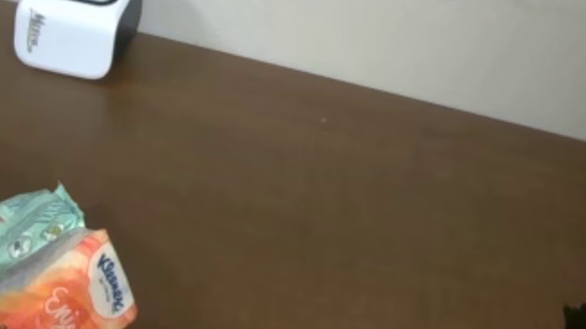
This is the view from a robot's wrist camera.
In this photo, of the spot at pixel 196,322 and the spot at pixel 567,218, the more distant one is the spot at pixel 567,218.
Between the spot at pixel 444,302 and the spot at pixel 220,164, the one that lies farther from the camera is the spot at pixel 220,164.
The z-distance from the camera to the spot at pixel 358,44 is 24 inches.
The spot at pixel 146,195 appears at a camera distance of 16 inches.
In the real scene, the spot at pixel 358,44 and the spot at pixel 146,195 are separated by 12 inches, point to point.
The depth at the spot at pixel 243,88 is 22 inches.
The real-world distance between the spot at pixel 567,218 and the spot at pixel 220,164 is approximately 11 inches.
